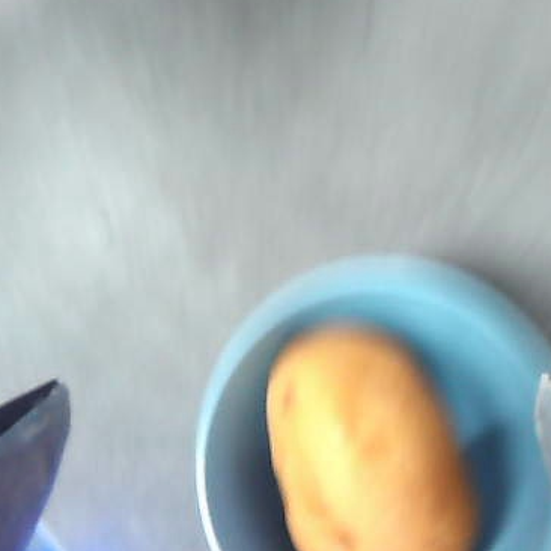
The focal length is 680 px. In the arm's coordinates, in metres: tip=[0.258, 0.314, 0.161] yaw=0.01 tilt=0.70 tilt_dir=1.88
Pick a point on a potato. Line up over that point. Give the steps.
Potato: at (369, 471)
Going straight down, the gripper lands at: (374, 424)
Offset right in the image ≈ -0.002 m
Offset up in the image ≈ -0.014 m
Image right, in the arm's axes = (cos(yaw), sin(yaw)) = (cos(0.01), sin(0.01)) = (1.000, 0.010)
Image up, in the arm's axes = (-sin(yaw), cos(yaw)) = (-0.010, 1.000)
Move = offset right × image right + offset up × image up = -0.002 × (1.000, 0.010) + (-0.014) × (-0.010, 1.000) = (-0.002, -0.014) m
New position = tip + move = (0.258, 0.314) + (-0.002, -0.014) = (0.256, 0.300) m
Length of the move = √((-0.002)² + (-0.014)²) = 0.014 m
Lined up already (within 0.02 m)? 0.014 < 0.02, so yes
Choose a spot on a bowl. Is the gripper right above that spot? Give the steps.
Bowl: at (237, 404)
Going straight down, the gripper lands at: (374, 424)
Offset right in the image ≈ -0.050 m
Offset up in the image ≈ 0.007 m
Image right, in the arm's axes = (cos(yaw), sin(yaw)) = (cos(0.01), sin(0.01)) = (1.000, 0.010)
Image up, in the arm's axes = (-sin(yaw), cos(yaw)) = (-0.010, 1.000)
Move = offset right × image right + offset up × image up = -0.050 × (1.000, 0.010) + 0.007 × (-0.010, 1.000) = (-0.050, 0.007) m
New position = tip + move = (0.258, 0.314) + (-0.050, 0.007) = (0.208, 0.321) m
Length of the move = √((-0.050)² + 0.007²) = 0.050 m
Lined up (within 0.02 m)? 0.050 ≥ 0.02, so no
